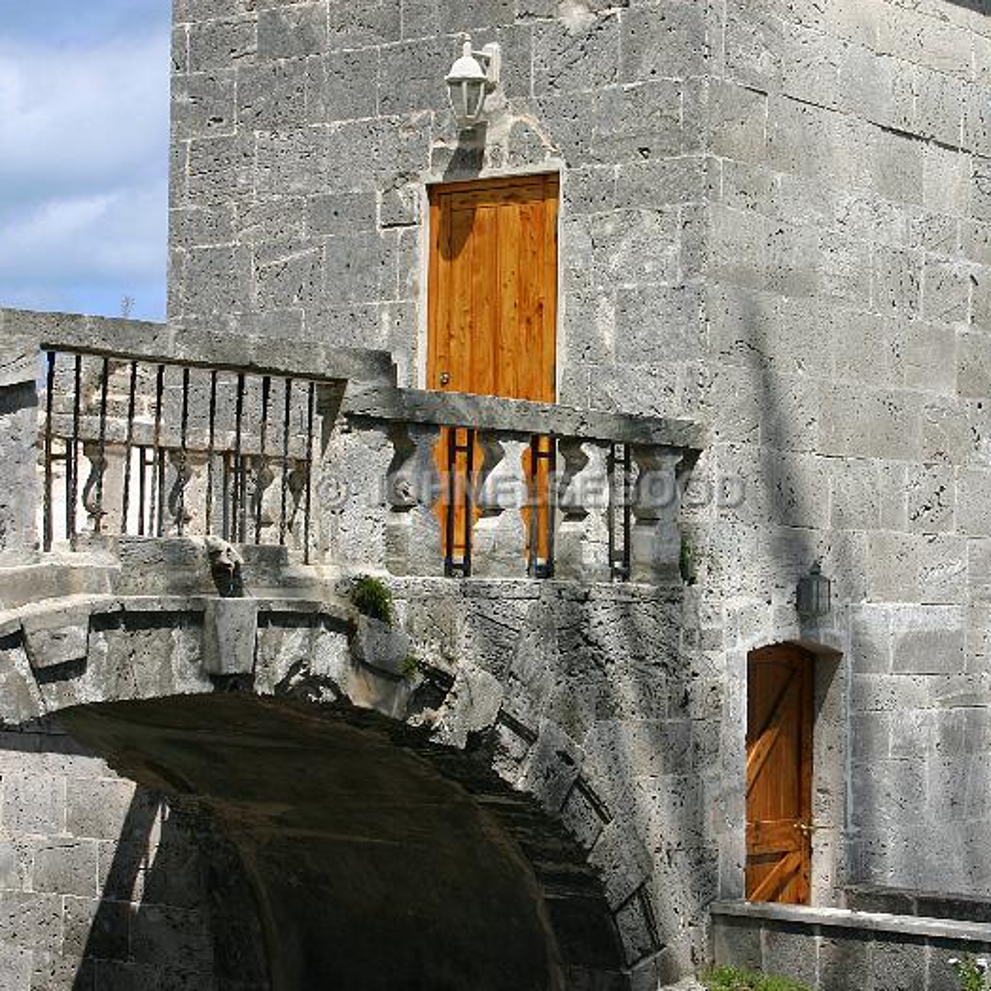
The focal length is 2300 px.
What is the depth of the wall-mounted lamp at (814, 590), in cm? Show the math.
Edge pixels: (815, 560), (815, 619)
Real size: about 29.3 cm
Size in pixels = 619 - 560 = 59 px
Depth = focal length * real size / size in pixels = 2300 * 29.3 / 59 = 1142.2 cm
